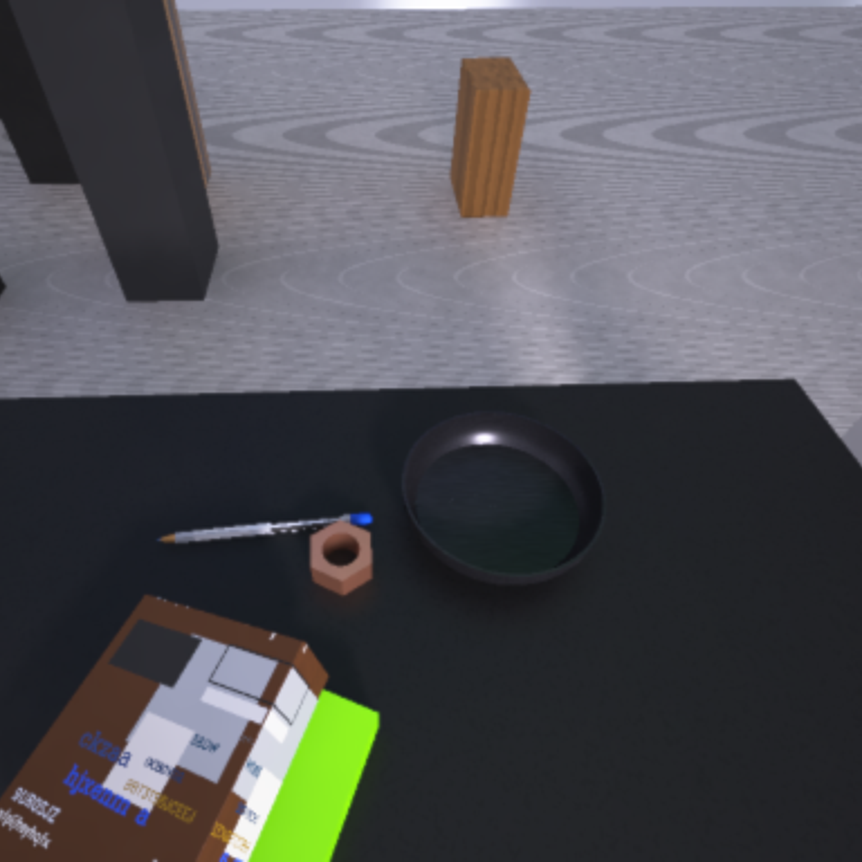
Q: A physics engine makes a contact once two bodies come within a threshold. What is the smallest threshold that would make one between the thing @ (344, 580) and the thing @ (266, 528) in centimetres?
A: 0.6
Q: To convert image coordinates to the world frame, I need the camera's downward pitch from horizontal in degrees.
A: 48
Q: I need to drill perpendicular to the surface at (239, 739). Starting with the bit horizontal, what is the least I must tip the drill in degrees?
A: 75
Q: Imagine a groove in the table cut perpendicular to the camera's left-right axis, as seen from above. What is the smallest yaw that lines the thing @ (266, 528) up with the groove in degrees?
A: 74
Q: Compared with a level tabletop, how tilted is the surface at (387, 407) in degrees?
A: 0
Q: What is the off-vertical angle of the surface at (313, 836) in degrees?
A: 90
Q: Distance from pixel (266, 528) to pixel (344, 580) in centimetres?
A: 7.3
